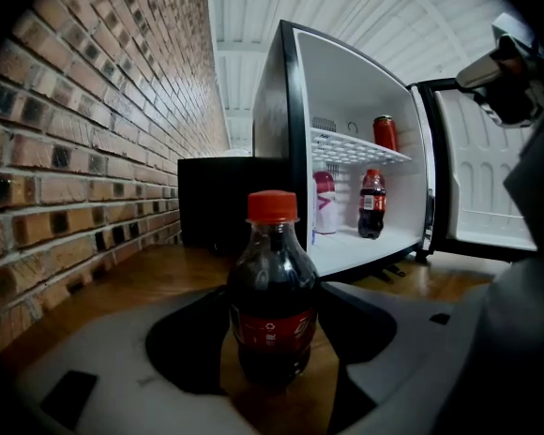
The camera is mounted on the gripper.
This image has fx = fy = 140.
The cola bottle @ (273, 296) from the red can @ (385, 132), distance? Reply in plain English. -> Measured point to point, the cola bottle @ (273, 296) and the red can @ (385, 132) are 448 millimetres apart.
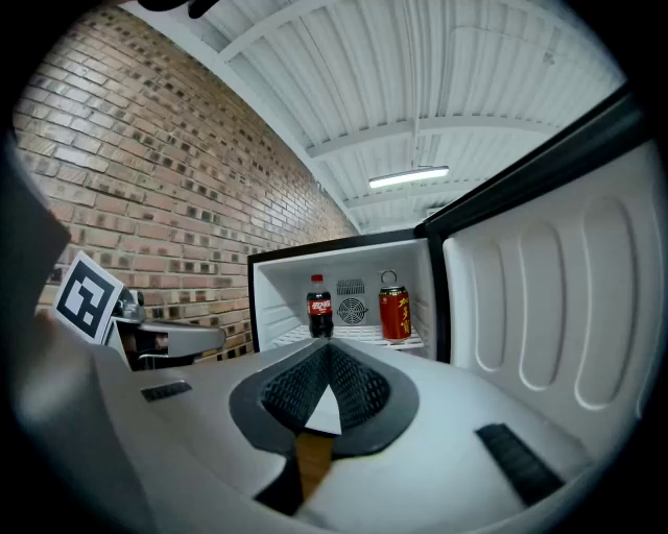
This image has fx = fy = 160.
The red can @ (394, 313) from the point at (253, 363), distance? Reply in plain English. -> Measured point to point, the red can @ (394, 313) and the point at (253, 363) are 292 millimetres apart.
